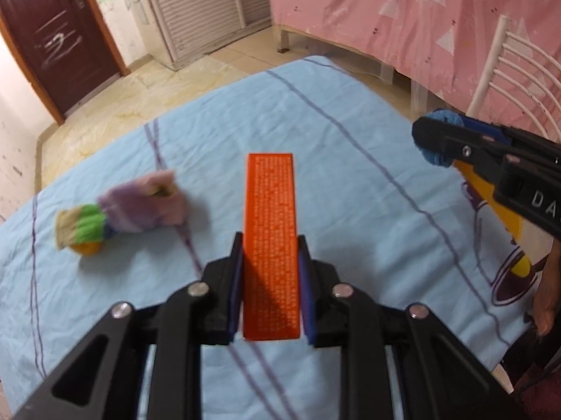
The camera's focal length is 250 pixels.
[request] Depth of the fuzzy knitted sock @ (x=129, y=212) from the viewer? Reply in plain English.
[reply] The camera sees the fuzzy knitted sock @ (x=129, y=212) at a depth of 16.4cm.
[request] width of the long orange box @ (x=271, y=227)? Reply in plain English.
[reply] For the long orange box @ (x=271, y=227), the width is 2.3cm.
